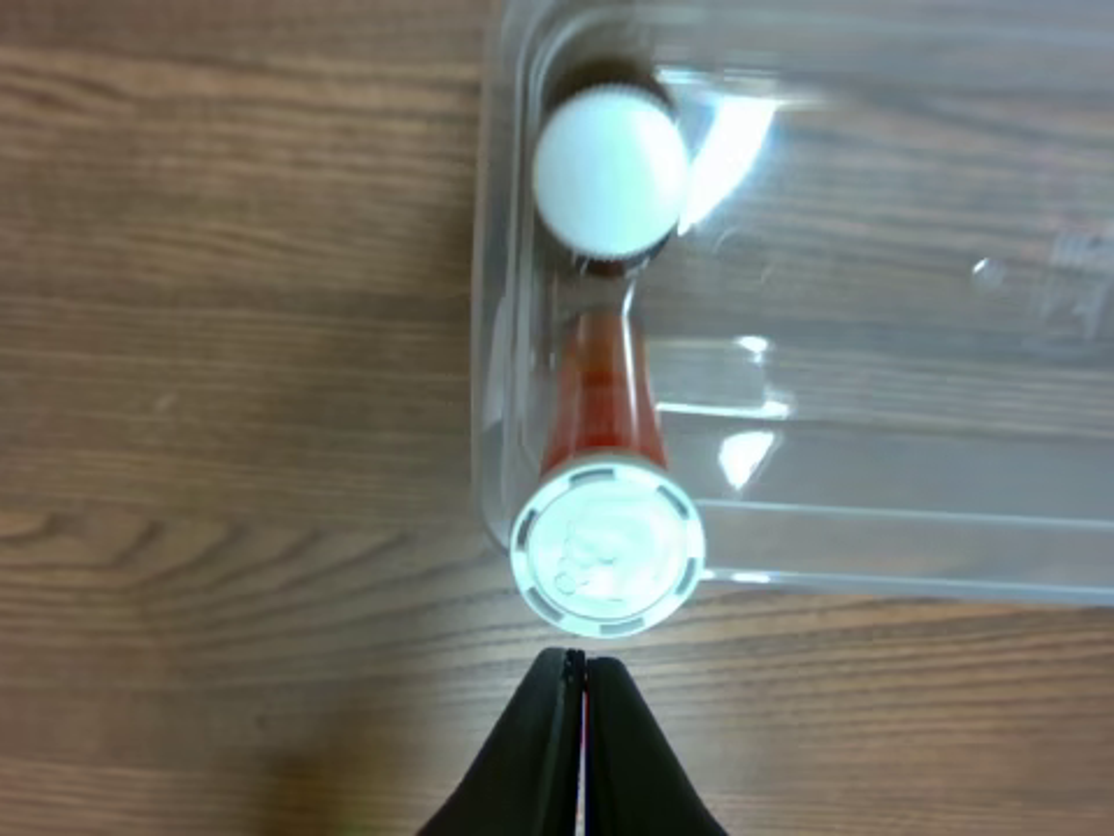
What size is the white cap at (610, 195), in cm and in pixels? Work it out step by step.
Actual span ≈ 2.9 cm
Edge pixels: (610, 87), (610, 258)
Apparent span = 258 - 87 = 171 px
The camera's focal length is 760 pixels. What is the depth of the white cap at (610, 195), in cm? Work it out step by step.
Distance from the camera = focal length · actual span / apparent span = 760 · 2.9 / 171 = 12.9 cm
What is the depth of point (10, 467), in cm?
27.6
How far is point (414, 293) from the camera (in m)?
0.257
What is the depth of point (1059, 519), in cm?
28.5
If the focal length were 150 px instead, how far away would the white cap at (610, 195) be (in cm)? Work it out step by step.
Distance from the camera = focal length · actual span / apparent span = 150 · 2.9 / 171 = 2.5 cm
